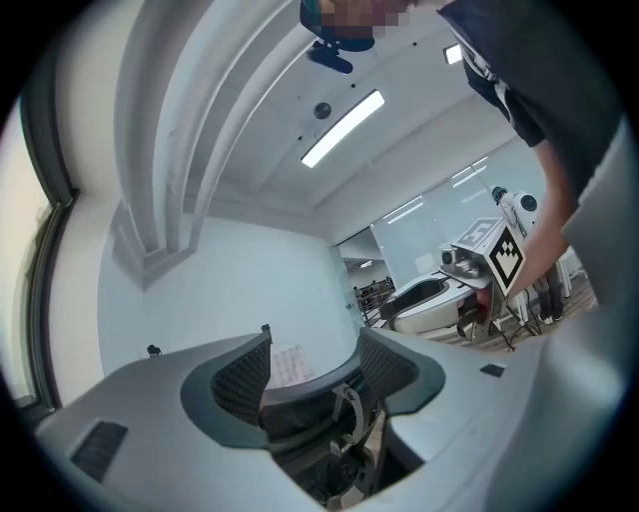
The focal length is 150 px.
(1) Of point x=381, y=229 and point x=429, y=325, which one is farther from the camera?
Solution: Probably point x=381, y=229.
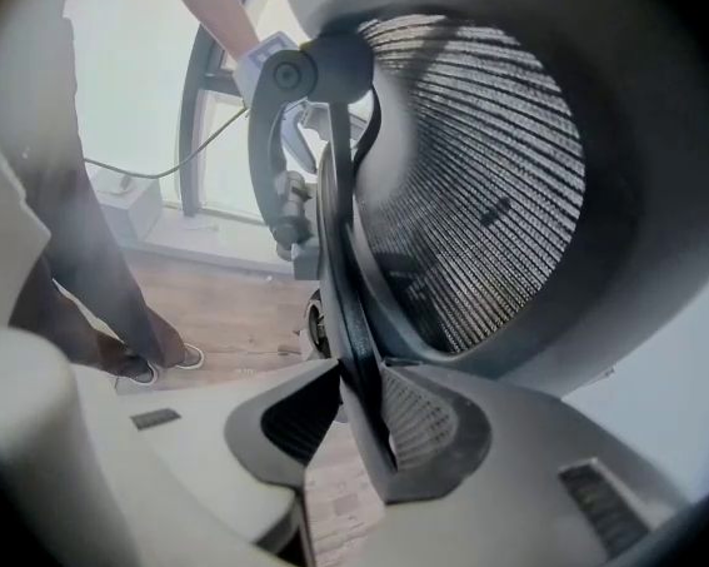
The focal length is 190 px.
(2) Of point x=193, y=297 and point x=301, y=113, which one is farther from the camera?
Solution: Probably point x=193, y=297.
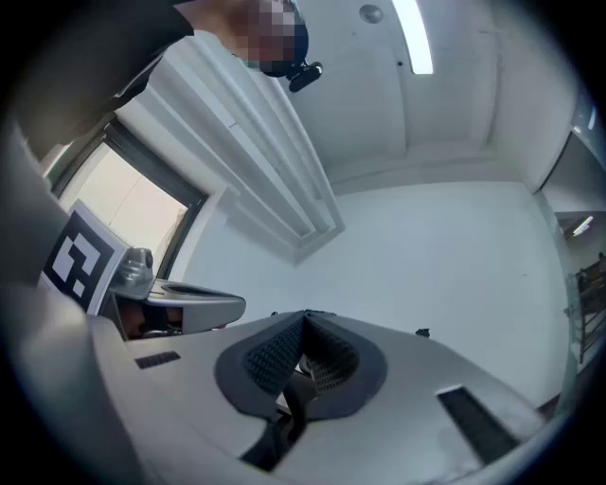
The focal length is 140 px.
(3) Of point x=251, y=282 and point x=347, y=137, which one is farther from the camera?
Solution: Probably point x=347, y=137.
